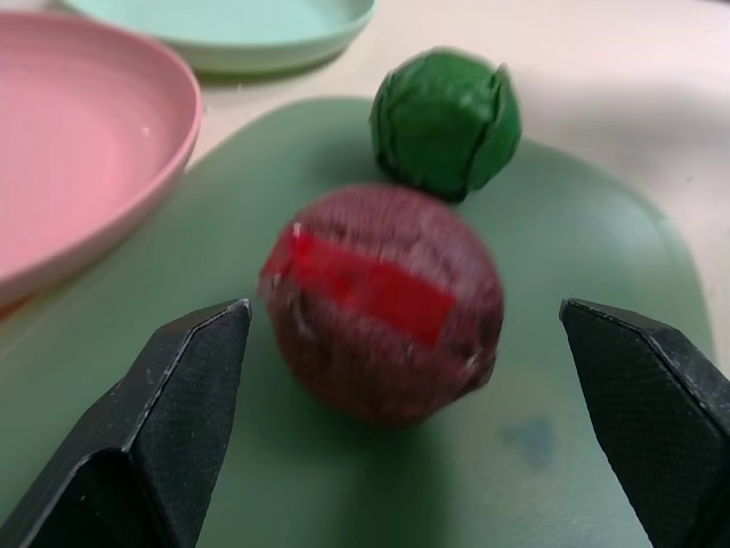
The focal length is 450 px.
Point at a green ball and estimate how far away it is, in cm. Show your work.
Pixel: (445, 117)
Opposite edges: (374, 101), (517, 145)
Size in the image = sqrt((517 - 374)**2 + (145 - 101)**2) = 150 px
Physical size ~ 5.4 cm
Depth = focal length * physical size / size in the image = 450 * 5.4 / 150 = 16.2 cm
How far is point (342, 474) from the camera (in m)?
0.11
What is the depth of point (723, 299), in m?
0.17
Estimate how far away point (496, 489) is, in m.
0.11
